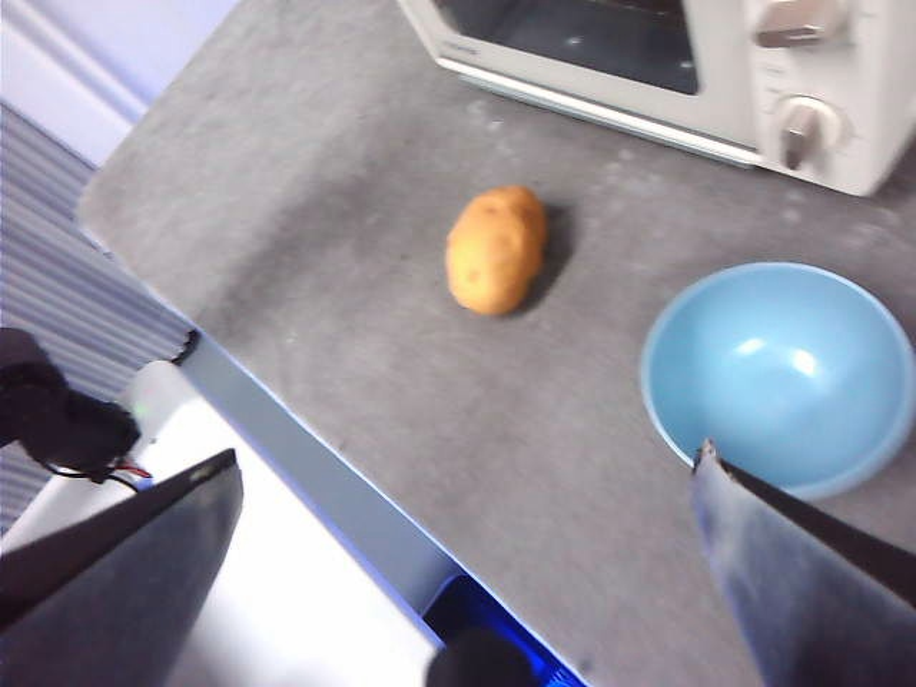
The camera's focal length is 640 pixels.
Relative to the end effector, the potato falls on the right.
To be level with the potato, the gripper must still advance 30 cm.
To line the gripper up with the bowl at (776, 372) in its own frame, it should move 18 cm to the right and 8 cm down.
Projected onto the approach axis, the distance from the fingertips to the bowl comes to 22 cm.
